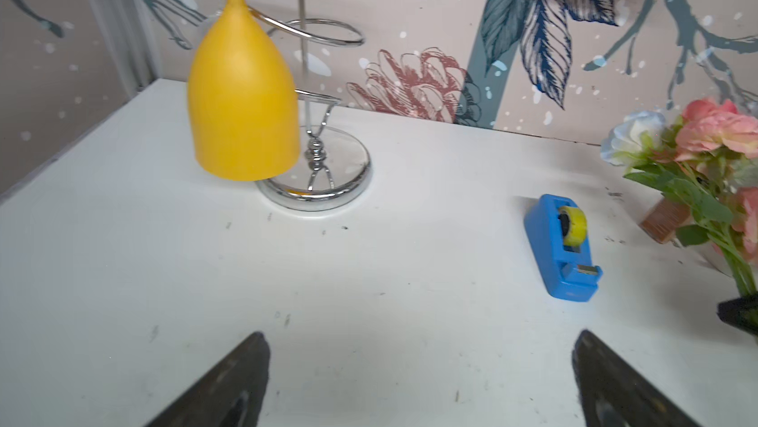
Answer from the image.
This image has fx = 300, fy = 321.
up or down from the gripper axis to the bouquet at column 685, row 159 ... down
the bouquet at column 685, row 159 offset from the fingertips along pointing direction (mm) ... 228
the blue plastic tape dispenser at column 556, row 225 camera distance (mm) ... 371
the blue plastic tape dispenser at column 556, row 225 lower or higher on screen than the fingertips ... higher
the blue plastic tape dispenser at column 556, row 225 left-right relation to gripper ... right
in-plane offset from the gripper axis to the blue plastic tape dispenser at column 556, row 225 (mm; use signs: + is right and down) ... 169, 134
